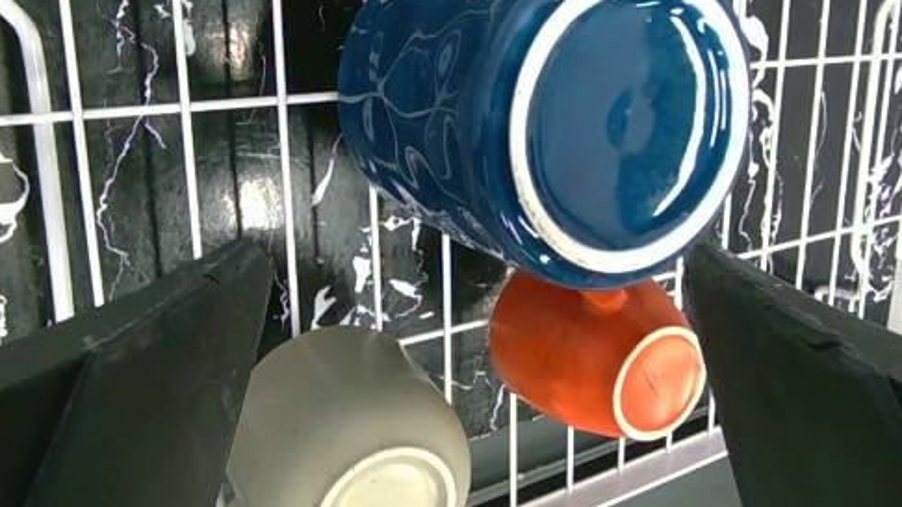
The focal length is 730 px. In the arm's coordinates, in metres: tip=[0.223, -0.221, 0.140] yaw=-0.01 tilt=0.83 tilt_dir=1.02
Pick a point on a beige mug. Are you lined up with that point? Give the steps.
Beige mug: pixel (349, 461)
Where the gripper would land if it went straight down: (307, 158)
Error right in the image ≈ -0.018 m, ignoring height (the point only appears right of the landing spot because of the viewpoint)
Error up in the image ≈ -0.060 m
Image right, in the arm's axes = (cos(yaw), sin(yaw)) = (cos(-0.01), sin(-0.01)) = (1.000, -0.010)
Image up, in the arm's axes = (-sin(yaw), cos(yaw)) = (0.010, 1.000)
Move = error right × image right + error up × image up = -0.018 × (1.000, -0.010) + (-0.060) × (0.010, 1.000) = (-0.019, -0.060) m
Goal = tip + move = (0.223, -0.221) + (-0.019, -0.060) = (0.204, -0.281) m
Distance to move = √((-0.019)² + (-0.060)²) = 0.063 m
Lined up (within 0.02 m)? 0.063 ≥ 0.02, so no
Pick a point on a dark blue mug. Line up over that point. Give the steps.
Dark blue mug: pixel (548, 99)
Where the gripper would land if it went straight down: (307, 158)
Error right in the image ≈ 0.017 m
Error up in the image ≈ 0.032 m
Image right, in the arm's axes = (cos(yaw), sin(yaw)) = (cos(-0.01), sin(-0.01)) = (1.000, -0.010)
Image up, in the arm's axes = (-sin(yaw), cos(yaw)) = (0.010, 1.000)
Move = error right × image right + error up × image up = 0.017 × (1.000, -0.010) + 0.032 × (0.010, 1.000) = (0.017, 0.032) m
Goal = tip + move = (0.223, -0.221) + (0.017, 0.032) = (0.240, -0.189) m
Distance to move = √(0.017² + 0.032²) = 0.036 m
Lined up before moving (within 0.02 m)? 0.036 ≥ 0.02, so no
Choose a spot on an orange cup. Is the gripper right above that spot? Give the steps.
Orange cup: pixel (609, 361)
Where the gripper would land if it went straight down: (307, 158)
Error right in the image ≈ 0.064 m
Error up in the image ≈ -0.052 m
Image right, in the arm's axes = (cos(yaw), sin(yaw)) = (cos(-0.01), sin(-0.01)) = (1.000, -0.010)
Image up, in the arm's axes = (-sin(yaw), cos(yaw)) = (0.010, 1.000)
Move = error right × image right + error up × image up = 0.064 × (1.000, -0.010) + (-0.052) × (0.010, 1.000) = (0.063, -0.053) m
Goal = tip + move = (0.223, -0.221) + (0.063, -0.053) = (0.286, -0.274) m
Distance to move = √(0.063² + (-0.053)²) = 0.082 m
Lined up (within 0.02 m)? 0.082 ≥ 0.02, so no
